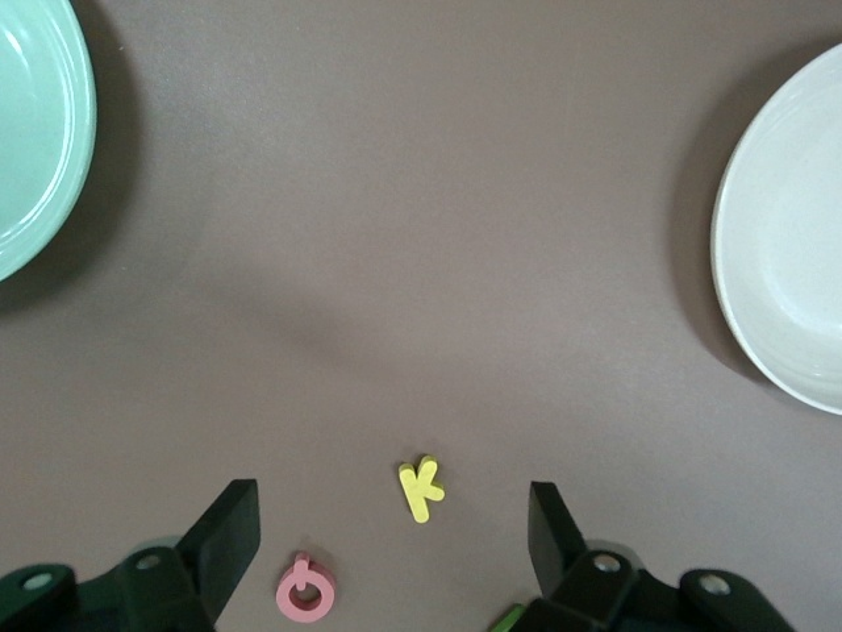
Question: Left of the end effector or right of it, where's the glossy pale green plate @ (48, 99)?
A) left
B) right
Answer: A

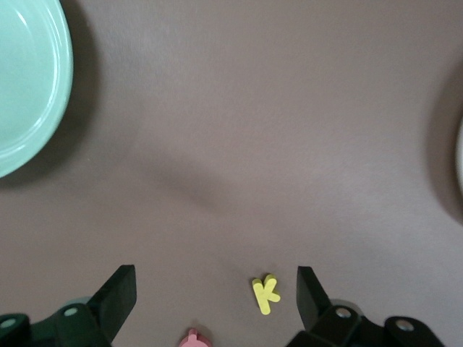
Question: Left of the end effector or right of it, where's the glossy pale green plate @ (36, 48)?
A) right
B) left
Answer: B

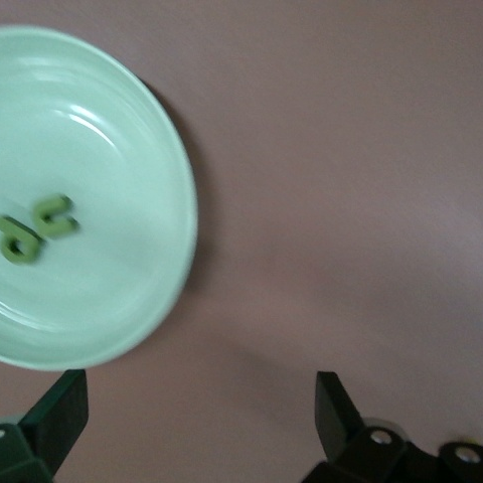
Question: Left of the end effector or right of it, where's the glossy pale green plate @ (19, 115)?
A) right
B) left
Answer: B

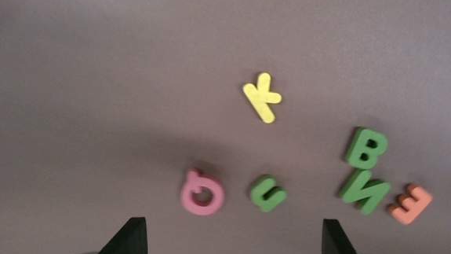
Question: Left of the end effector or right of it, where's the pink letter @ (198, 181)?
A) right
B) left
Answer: B

